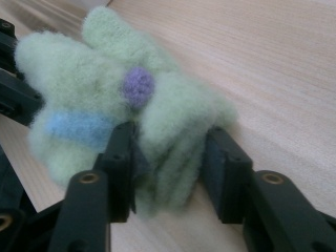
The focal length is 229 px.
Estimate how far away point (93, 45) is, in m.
0.117
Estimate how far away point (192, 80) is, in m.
0.125
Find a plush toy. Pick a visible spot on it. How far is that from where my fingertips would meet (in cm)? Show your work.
Where the fingertips would meet: pixel (163, 139), depth ≈ 11.2 cm
Plush toy: pixel (124, 100), depth ≈ 9.4 cm
Ahead = object depth − fingertip depth = 9.4 − 11.2 = -1.8 cm
Right of the fingertips ≈ -1.7 cm
Down from the fingertips ≈ -1.7 cm
Distance = √(ahead² + right² + down²) = √((-1.8)² + (-1.7)² + (-1.7)²) = 3.0 cm
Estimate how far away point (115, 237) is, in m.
0.117
